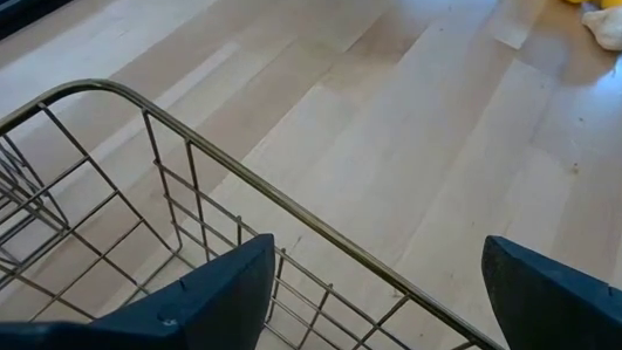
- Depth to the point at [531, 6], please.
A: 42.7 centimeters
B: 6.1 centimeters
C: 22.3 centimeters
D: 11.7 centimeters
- A: 42.7 centimeters
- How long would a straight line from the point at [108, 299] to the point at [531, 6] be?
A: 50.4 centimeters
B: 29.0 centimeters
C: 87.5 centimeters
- A: 50.4 centimeters
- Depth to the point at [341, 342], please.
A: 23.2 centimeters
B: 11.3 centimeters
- A: 23.2 centimeters
